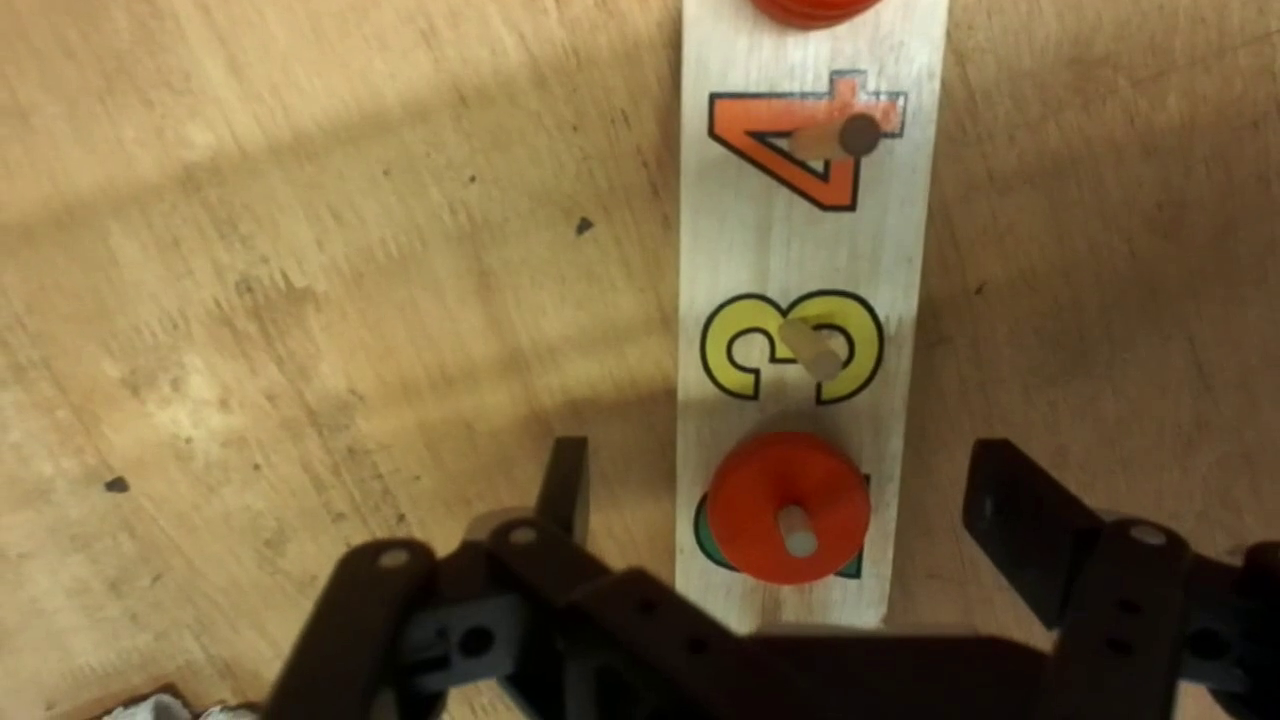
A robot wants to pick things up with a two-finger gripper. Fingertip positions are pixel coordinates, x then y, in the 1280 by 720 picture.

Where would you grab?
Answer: [[667, 530], [901, 458]]

